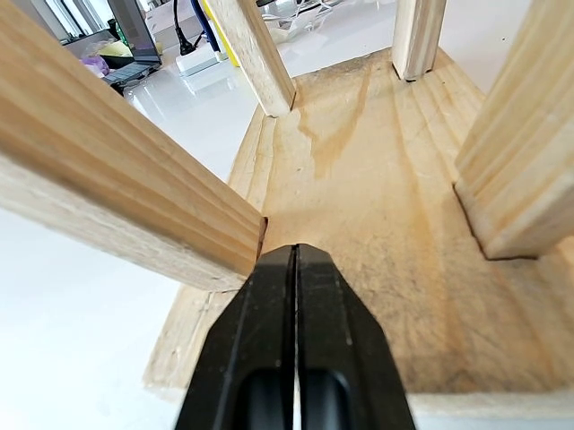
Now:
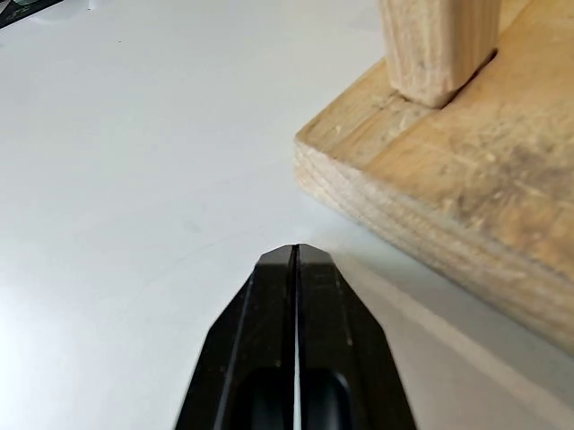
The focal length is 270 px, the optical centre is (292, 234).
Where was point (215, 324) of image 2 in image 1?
on the gripper
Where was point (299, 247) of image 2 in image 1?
on the gripper
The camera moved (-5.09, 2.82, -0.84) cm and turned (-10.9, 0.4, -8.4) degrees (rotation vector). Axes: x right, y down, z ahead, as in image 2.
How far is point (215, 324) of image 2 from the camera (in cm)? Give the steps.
In image 1: it moves with the camera, so can't triangulate
Estimated depth ≈ 6.4 cm
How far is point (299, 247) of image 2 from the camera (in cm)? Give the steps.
In image 1: it moves with the camera, so can't triangulate
Estimated depth ≈ 8.7 cm
